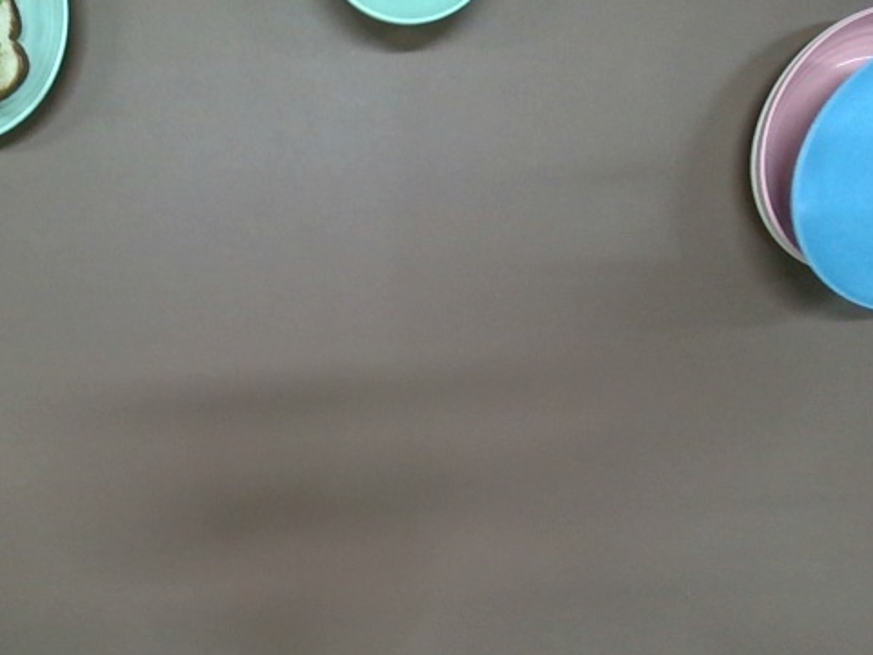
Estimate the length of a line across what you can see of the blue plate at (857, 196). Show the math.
Actual size ~ 17.7 cm
Opposite edges: (857, 73), (857, 303)
Size in the image = 303 - 73 = 230 px
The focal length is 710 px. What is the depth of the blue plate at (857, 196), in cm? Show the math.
Distance from the camera = focal length * actual size / size in the image = 710 * 17.7 / 230 = 54.6 cm
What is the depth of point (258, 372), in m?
0.596
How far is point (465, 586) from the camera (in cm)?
66.4
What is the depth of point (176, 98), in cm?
53.3
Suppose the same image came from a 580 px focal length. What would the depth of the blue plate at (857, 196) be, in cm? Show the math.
Distance from the camera = focal length * actual size / size in the image = 580 * 17.7 / 230 = 44.6 cm
